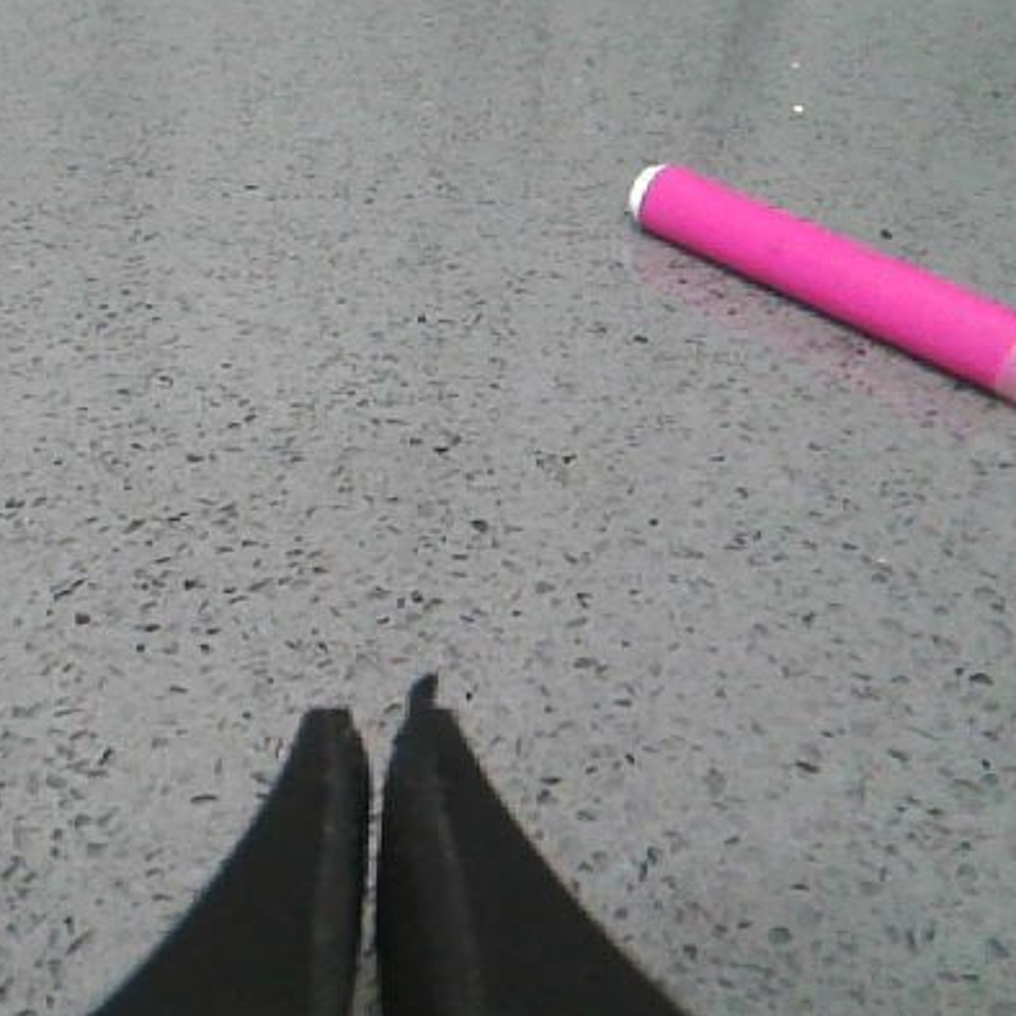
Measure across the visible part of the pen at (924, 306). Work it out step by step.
True span ≈ 1.6 cm
Edge pixels: (905, 349), (938, 276)
Span in the image = √((938 − 905)² + (349 − 276)²) = 80 px
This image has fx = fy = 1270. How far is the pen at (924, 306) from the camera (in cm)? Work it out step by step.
Depth = focal length × true span / span in the image = 1270 × 1.6 / 80 = 25.4 cm
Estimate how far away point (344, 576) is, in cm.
20.4
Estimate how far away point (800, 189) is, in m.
0.331
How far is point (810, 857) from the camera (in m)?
0.161
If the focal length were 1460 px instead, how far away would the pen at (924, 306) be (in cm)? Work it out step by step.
Depth = focal length × true span / span in the image = 1460 × 1.6 / 80 = 29.2 cm
